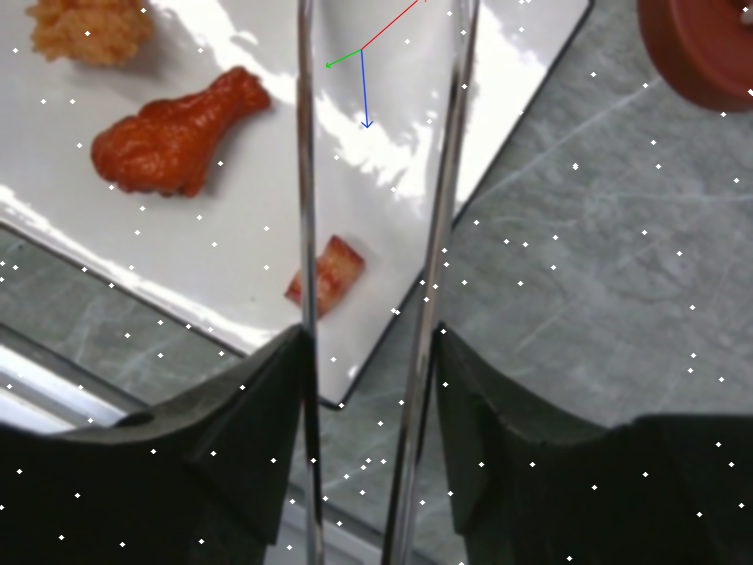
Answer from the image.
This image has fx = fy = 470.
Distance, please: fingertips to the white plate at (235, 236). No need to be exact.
4 in.
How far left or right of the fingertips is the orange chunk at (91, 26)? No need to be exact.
4 in to the left.
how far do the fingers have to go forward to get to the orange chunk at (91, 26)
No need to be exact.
3 in.
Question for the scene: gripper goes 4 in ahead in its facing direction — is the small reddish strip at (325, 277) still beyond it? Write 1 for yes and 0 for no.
0
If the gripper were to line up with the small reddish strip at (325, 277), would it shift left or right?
Left.
